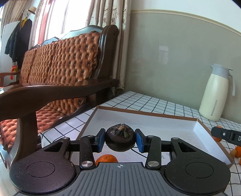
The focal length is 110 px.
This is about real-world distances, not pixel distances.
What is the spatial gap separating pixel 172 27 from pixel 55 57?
2.789 feet

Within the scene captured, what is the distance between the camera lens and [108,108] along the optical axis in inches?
12.65

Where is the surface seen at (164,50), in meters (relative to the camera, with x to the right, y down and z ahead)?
(0.252, -0.312, 0.564)

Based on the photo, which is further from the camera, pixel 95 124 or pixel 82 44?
pixel 82 44

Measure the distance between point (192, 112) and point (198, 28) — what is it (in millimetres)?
494

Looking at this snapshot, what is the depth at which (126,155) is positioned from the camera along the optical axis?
0.708 feet

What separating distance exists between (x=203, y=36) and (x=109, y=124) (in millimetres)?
679

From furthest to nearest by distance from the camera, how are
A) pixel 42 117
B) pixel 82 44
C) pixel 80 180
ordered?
pixel 82 44 > pixel 42 117 > pixel 80 180

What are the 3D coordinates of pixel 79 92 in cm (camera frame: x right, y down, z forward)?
(-15.6, -4.3, 40.5)

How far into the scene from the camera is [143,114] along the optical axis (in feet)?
1.049

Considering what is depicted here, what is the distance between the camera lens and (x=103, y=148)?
0.744 ft

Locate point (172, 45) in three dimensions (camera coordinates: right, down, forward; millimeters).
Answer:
(295, -335, 535)

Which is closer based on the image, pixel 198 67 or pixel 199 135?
pixel 199 135

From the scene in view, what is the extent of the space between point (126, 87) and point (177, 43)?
432mm

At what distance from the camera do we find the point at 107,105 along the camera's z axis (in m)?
0.448

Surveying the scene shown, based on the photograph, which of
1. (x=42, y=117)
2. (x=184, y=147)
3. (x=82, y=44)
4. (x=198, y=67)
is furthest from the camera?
(x=82, y=44)

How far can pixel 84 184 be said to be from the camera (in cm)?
4.3

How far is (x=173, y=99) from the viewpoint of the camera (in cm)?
61.2

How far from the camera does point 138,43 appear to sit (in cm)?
62.1

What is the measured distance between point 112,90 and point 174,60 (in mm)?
419

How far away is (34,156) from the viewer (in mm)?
55

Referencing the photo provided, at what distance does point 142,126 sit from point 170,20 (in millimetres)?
636
